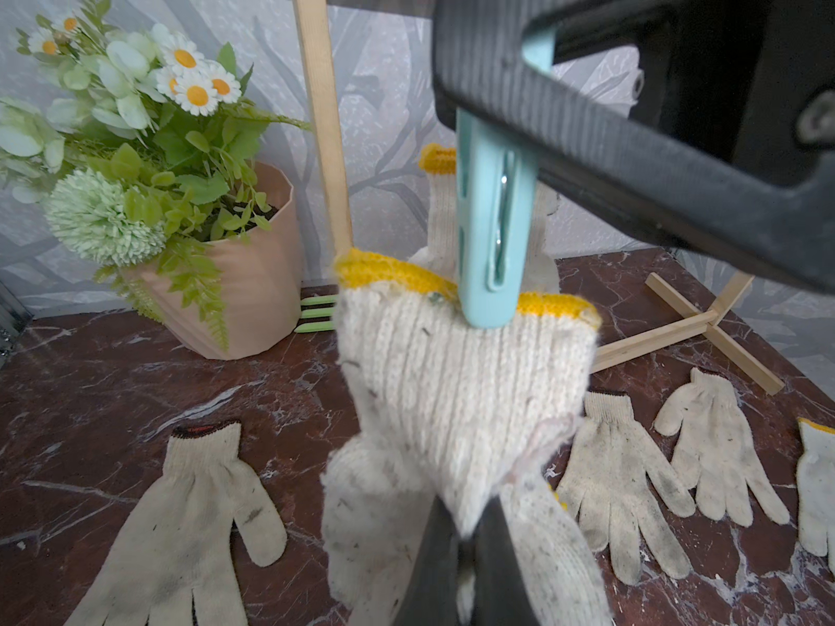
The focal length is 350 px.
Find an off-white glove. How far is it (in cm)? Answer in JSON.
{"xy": [457, 389], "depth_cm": 8.5}
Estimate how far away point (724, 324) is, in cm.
66.3
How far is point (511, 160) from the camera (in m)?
0.07
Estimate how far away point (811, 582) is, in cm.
37.2
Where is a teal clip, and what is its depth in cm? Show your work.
Position in the image: (491, 228)
Endpoints: (457, 218), (531, 219)
Span in the image = √((531 - 457)² + (219 - 218)²) = 74 px
Physical span ≈ 1.6 cm
Distance from the camera = focal length · physical span / span in the image = 350 · 1.6 / 74 = 7.6 cm
